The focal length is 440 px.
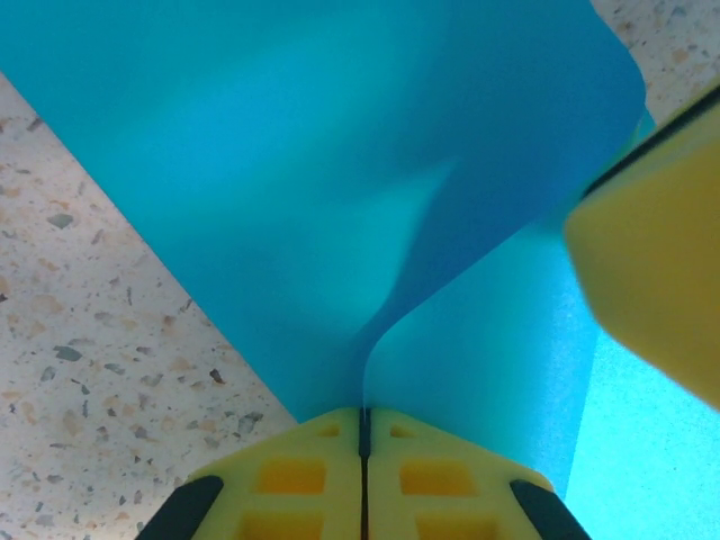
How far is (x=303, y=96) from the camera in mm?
82

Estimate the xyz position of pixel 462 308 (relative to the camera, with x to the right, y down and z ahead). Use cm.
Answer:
(2.1, 0.8, 9.1)

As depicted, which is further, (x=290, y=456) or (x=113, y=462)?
(x=113, y=462)

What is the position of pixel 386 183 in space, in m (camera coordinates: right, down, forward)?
(0.005, -0.017, 0.085)

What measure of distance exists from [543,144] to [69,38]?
90 millimetres

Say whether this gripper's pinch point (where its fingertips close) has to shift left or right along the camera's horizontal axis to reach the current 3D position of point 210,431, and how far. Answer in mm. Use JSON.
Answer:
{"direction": "left", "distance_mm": 33}

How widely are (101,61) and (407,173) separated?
60 millimetres

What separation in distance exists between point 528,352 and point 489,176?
0.038 meters

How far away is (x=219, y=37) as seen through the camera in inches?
3.12

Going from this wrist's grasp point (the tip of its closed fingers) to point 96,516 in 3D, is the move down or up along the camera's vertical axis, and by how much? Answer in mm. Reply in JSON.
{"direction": "down", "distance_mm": 19}

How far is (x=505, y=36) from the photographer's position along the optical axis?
0.083 metres

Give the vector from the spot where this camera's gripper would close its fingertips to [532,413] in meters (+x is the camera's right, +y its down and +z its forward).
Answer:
(0.037, -0.003, 0.003)

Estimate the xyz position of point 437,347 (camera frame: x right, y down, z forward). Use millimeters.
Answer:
(16, 16, 92)

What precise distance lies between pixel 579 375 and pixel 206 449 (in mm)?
82

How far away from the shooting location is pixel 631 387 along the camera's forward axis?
0.098 m

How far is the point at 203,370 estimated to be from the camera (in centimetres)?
9.0

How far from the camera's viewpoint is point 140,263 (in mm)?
85

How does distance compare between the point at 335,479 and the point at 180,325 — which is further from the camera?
the point at 180,325

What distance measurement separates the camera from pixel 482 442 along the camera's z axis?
9.6 centimetres

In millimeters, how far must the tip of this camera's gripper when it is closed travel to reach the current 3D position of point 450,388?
20

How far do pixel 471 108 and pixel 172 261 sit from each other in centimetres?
6.5

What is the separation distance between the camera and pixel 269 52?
80 millimetres

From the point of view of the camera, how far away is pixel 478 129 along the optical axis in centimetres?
8.5

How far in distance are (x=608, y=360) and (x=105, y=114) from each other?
11.4cm
